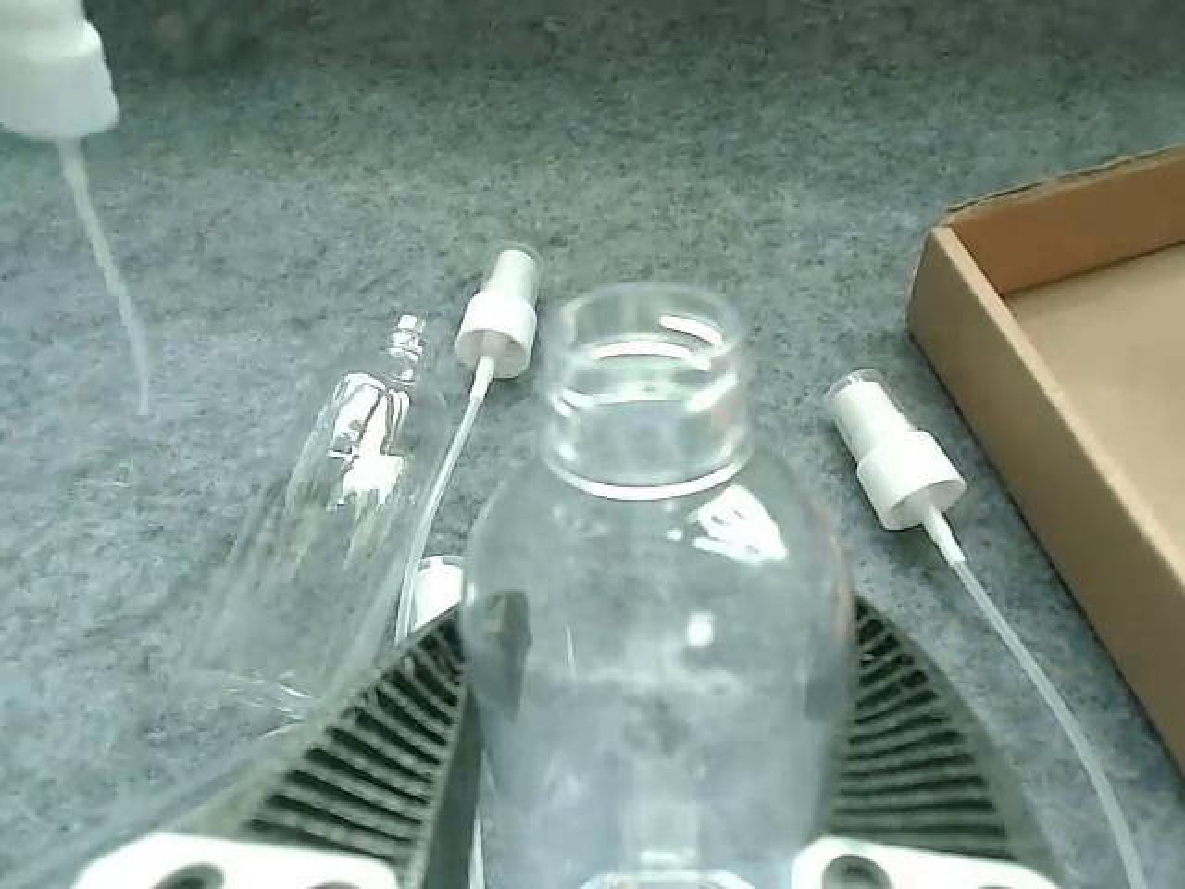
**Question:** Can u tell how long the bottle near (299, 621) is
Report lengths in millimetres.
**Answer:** ~104 mm

